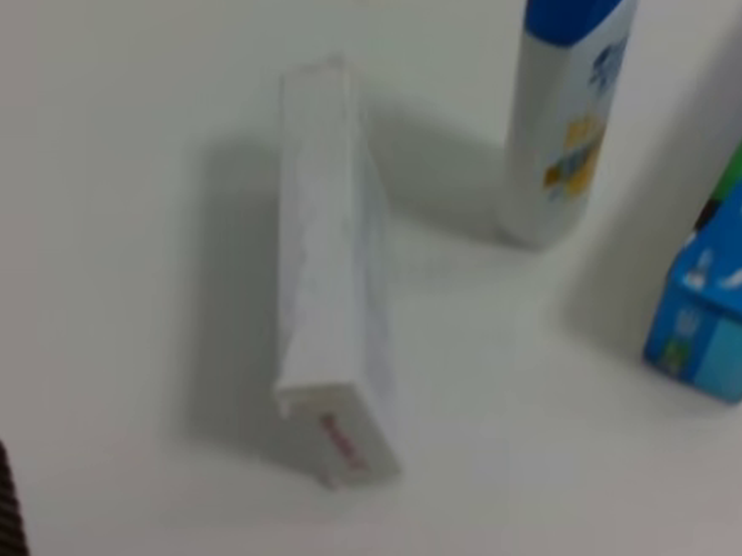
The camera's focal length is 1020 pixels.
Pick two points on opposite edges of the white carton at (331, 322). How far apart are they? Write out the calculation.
Physical size: about 16.9 cm
Edges: (318, 65), (340, 482)
Size in the image = sqrt((340 - 318)^2 + (482 - 65)^2) = 418 px
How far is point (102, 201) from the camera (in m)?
0.493
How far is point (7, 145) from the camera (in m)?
0.517
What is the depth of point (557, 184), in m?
0.428
